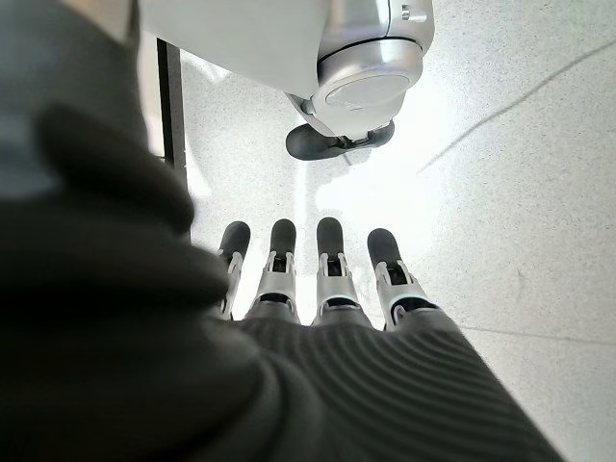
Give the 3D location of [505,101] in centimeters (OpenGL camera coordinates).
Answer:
(33.7, 20.0, -43.2)

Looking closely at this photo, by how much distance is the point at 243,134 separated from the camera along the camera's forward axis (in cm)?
56.7

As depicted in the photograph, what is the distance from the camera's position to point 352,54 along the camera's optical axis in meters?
0.172

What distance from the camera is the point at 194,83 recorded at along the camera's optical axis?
1.874 ft

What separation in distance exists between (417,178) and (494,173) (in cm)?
11.4

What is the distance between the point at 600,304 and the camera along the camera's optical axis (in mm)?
460

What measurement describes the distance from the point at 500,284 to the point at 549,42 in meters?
0.373

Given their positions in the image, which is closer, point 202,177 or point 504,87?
point 504,87

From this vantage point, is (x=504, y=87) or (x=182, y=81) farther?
(x=182, y=81)

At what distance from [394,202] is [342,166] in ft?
0.369

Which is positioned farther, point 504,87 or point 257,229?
point 257,229

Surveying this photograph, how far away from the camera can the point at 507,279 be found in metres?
0.488

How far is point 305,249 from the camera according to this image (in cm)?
57.5

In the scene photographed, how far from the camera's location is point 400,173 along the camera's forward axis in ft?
1.633

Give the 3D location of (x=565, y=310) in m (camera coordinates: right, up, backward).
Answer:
(0.475, -0.130, -0.476)

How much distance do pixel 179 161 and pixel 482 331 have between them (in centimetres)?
66.3

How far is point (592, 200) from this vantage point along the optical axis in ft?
1.416

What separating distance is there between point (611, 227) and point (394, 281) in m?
0.579

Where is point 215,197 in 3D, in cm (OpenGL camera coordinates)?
(-14.6, 7.6, -61.2)

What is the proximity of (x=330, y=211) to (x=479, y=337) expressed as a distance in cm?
35.5

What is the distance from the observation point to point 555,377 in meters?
0.503
